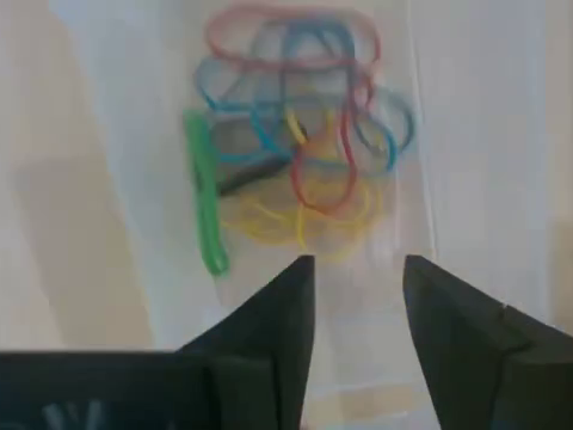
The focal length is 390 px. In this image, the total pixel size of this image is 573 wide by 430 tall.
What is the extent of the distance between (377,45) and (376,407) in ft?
0.635

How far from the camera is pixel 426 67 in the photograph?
0.182 m

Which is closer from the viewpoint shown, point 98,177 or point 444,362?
point 444,362

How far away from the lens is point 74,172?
0.646ft

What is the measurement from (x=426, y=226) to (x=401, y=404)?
0.344 ft

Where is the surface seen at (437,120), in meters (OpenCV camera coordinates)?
(0.074, -0.047, 0.186)

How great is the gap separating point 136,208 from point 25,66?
8.2 cm

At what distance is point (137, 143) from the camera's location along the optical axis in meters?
0.194

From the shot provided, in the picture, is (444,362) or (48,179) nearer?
(444,362)

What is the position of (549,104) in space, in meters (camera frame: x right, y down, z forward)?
(0.132, -0.055, 0.185)

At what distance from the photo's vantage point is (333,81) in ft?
0.600

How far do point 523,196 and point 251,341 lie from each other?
18.6cm

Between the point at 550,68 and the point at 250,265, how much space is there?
179 millimetres

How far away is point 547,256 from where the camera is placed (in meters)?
0.199

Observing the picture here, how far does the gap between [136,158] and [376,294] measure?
0.457 feet

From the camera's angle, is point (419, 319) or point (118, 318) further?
point (118, 318)

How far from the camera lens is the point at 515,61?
0.182 metres

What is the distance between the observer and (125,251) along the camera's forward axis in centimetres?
20.4

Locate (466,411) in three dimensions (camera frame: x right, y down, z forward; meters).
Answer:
(0.033, 0.036, 0.068)

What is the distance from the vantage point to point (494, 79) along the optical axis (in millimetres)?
183

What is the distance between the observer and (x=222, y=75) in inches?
7.27
